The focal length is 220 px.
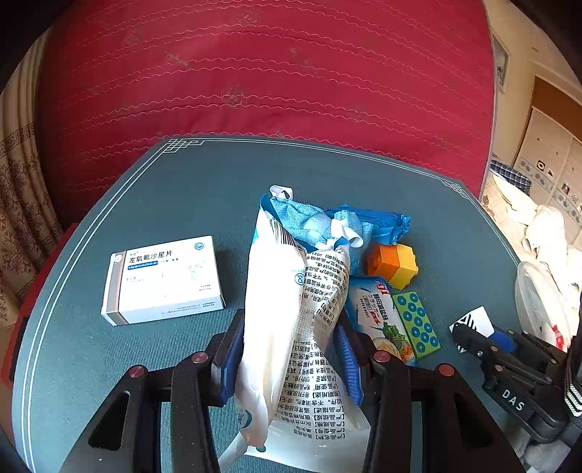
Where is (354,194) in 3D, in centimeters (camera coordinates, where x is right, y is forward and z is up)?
(9.2, 31.3, 9.2)

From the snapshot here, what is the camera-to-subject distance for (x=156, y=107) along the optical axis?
389 millimetres

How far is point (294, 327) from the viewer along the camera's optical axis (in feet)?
0.28

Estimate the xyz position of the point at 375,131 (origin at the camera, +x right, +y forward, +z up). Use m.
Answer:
(0.225, 0.509, 0.338)

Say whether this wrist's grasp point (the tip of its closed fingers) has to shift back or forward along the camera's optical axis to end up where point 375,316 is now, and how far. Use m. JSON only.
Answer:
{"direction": "forward", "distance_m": 0.026}

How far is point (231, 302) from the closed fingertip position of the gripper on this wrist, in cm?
6.3

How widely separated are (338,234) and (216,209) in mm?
155

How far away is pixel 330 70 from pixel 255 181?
1.342ft

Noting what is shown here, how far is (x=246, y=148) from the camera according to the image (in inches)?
14.72

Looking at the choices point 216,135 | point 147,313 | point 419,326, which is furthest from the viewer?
point 216,135

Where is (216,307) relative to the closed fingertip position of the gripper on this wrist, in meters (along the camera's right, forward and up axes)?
(-0.057, 0.030, -0.003)

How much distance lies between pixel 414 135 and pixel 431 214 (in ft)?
1.21

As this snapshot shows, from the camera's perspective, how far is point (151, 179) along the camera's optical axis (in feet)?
0.91

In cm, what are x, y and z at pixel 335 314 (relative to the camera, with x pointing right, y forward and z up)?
(2.0, 10.0, -2.7)

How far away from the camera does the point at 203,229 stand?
8.77 inches

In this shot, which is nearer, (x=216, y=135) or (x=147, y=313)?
(x=147, y=313)

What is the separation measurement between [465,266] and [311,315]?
11.04 inches

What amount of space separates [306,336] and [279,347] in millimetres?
13

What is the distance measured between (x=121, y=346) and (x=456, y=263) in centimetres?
38.0

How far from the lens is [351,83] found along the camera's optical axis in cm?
43.9

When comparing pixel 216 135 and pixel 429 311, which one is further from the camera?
pixel 216 135

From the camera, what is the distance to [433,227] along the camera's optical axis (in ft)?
0.96

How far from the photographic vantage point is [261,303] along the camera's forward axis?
0.09 m

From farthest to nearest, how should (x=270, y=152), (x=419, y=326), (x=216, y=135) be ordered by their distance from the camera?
(x=216, y=135), (x=270, y=152), (x=419, y=326)

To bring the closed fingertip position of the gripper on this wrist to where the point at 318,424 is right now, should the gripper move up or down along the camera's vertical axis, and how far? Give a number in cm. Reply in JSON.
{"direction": "down", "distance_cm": 3.1}

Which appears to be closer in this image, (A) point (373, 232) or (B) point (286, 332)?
(B) point (286, 332)

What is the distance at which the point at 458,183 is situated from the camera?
0.47 metres
